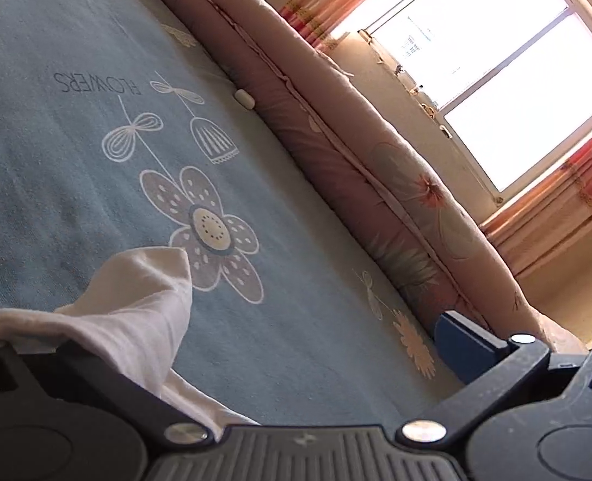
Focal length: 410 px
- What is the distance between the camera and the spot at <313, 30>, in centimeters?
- Roughly 211.0 centimeters from the viewpoint.
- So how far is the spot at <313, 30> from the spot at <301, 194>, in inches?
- Around 69.7 inches.
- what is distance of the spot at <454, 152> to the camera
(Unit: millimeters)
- Roughly 2284 millimeters from the viewpoint.
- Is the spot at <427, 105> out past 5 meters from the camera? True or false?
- False
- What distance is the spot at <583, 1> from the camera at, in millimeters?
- About 1800 millimeters from the camera.
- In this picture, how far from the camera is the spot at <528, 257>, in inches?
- The depth is 86.4 inches.
